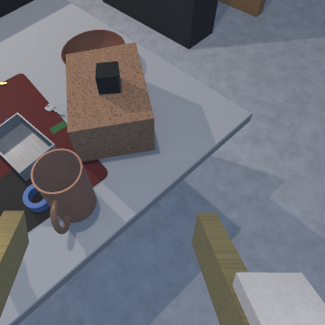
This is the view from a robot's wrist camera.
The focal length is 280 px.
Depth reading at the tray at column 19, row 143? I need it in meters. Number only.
0.555
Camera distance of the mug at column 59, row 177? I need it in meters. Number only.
0.472
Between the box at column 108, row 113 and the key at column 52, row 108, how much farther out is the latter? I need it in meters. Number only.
0.128
